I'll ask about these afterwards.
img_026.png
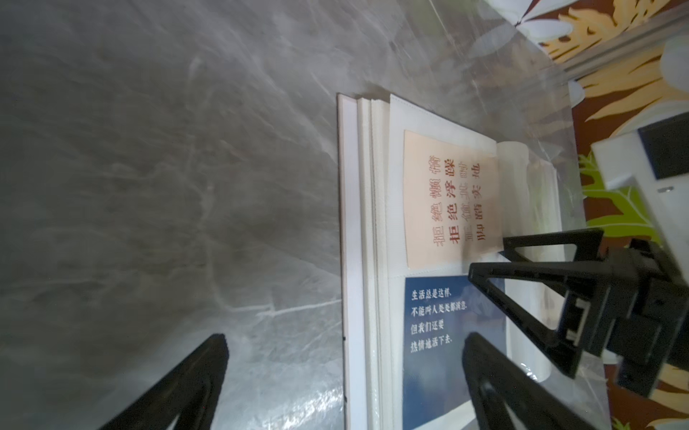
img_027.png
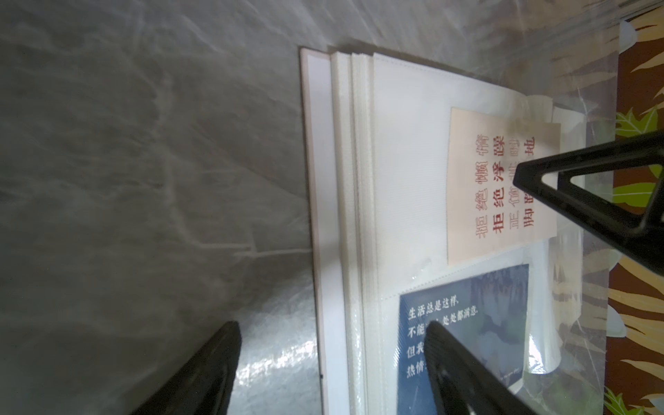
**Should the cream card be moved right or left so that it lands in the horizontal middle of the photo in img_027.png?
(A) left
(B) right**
A

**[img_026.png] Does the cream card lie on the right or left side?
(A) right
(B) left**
A

